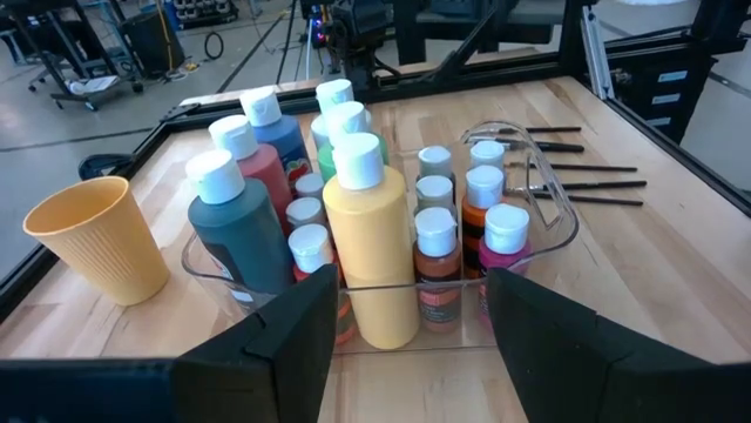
Question: how much further does the gripper need to advance to be level with the tray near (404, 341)
Answer: 13.8 cm.

Question: To point directly at the tray, which way does the arm need to shift in the wrist camera view, upward or downward?
Answer: Down.

